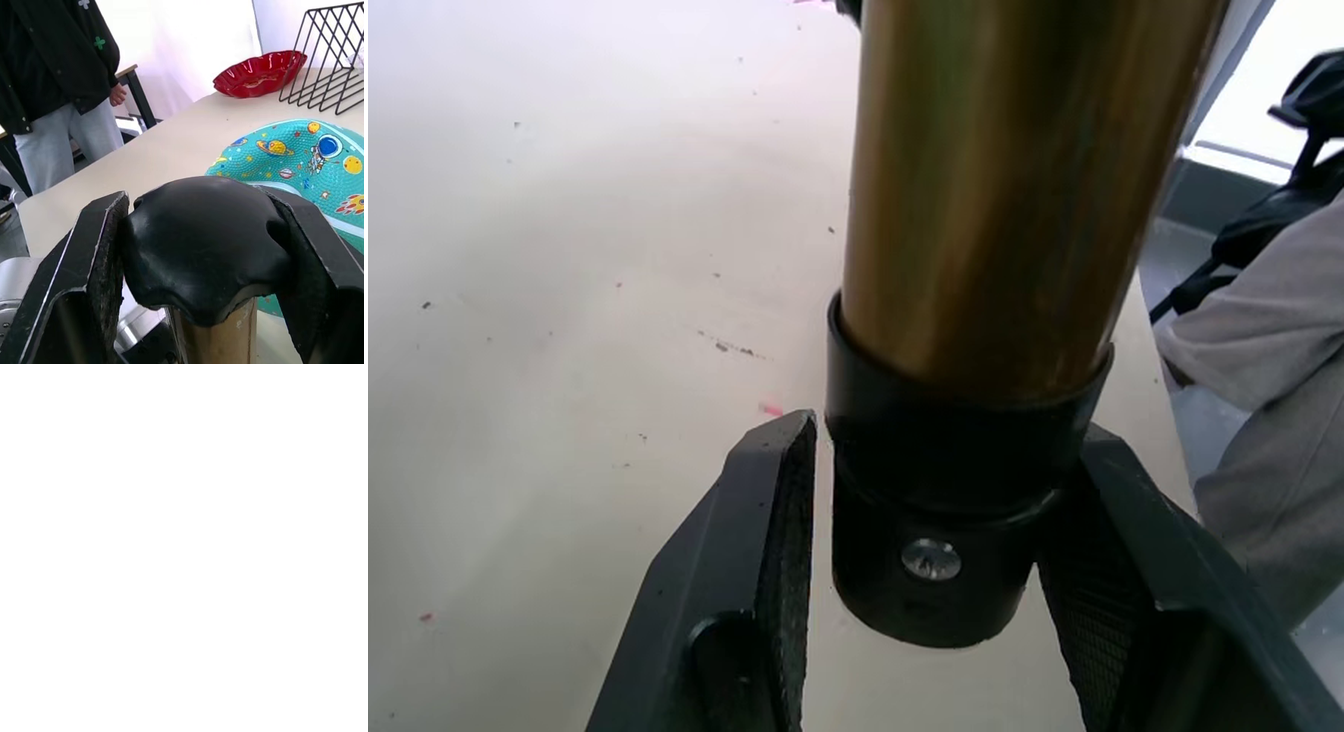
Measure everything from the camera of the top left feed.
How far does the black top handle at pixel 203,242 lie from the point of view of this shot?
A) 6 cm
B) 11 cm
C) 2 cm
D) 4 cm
A) 6 cm
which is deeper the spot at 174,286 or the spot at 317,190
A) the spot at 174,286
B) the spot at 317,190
B) the spot at 317,190
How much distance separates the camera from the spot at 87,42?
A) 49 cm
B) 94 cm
B) 94 cm
